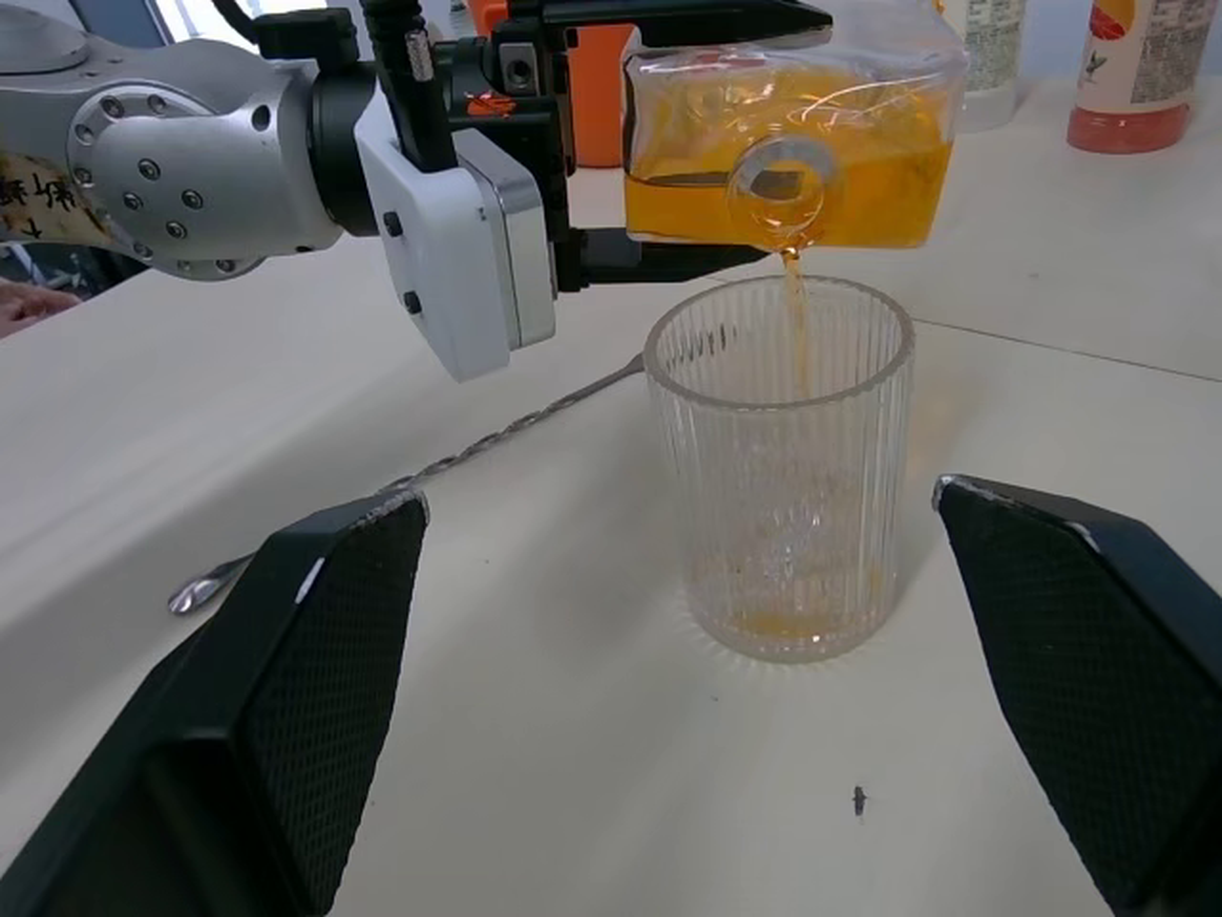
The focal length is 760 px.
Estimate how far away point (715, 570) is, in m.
0.21
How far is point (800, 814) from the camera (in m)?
0.18
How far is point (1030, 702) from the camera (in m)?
0.08
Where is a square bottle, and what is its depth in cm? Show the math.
Position in the image: (793, 130)
Opposite edges: (625, 125), (953, 125)
Size in the image = 953 - 625 = 328 px
Actual size ≈ 8.1 cm
Distance from the camera = focal length · actual size / size in the image = 760 · 8.1 / 328 = 18.8 cm
